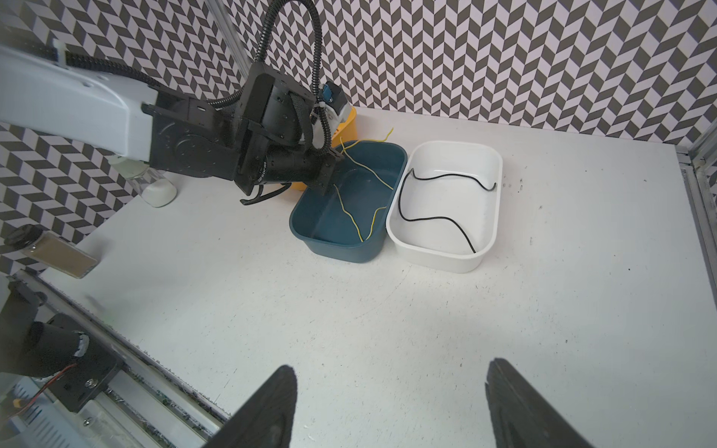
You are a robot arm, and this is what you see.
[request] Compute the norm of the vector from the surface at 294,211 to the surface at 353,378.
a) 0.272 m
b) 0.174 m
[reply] a
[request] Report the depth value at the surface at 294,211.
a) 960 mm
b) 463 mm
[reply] b
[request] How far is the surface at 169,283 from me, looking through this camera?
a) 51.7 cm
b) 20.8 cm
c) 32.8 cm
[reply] a
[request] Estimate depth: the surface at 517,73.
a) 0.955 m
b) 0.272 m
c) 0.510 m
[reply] c
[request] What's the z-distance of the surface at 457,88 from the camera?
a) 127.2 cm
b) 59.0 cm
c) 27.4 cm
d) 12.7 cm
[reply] b
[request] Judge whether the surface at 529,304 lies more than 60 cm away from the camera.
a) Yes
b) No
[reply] b
